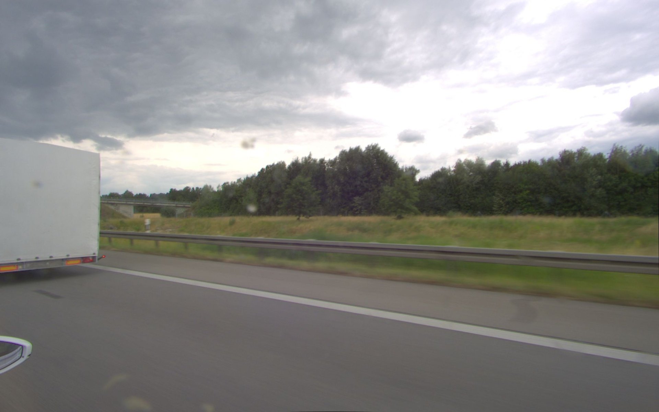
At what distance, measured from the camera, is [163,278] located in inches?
311

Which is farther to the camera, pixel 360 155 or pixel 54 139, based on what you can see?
pixel 360 155

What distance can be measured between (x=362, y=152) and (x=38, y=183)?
7150 centimetres

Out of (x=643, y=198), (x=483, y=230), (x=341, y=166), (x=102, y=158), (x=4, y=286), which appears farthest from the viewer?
(x=643, y=198)

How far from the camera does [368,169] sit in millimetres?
70474

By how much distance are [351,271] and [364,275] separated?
399 millimetres

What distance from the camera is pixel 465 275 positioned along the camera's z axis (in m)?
8.67

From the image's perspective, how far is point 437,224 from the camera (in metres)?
41.4

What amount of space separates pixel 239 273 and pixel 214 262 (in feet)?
7.81

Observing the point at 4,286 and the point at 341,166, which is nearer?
the point at 4,286

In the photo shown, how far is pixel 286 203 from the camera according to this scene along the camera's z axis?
156ft

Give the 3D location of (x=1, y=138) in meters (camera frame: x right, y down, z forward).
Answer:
(-6.07, -1.30, 6.22)

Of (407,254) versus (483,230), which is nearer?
(407,254)

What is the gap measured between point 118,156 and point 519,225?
135 ft

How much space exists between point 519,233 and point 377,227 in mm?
15747

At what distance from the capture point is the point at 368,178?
7160 centimetres

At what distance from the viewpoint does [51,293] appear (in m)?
6.41

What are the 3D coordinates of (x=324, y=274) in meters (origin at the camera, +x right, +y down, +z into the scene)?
(-0.14, 1.49, 8.34)

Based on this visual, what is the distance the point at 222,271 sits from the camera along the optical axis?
882 cm

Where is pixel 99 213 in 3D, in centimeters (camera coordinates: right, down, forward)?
(-522, 3, 765)

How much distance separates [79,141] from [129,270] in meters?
3.47

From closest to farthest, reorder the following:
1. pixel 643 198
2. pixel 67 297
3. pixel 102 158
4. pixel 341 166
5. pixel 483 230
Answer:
pixel 67 297
pixel 102 158
pixel 483 230
pixel 341 166
pixel 643 198

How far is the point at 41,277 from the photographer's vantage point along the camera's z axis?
8.04 metres
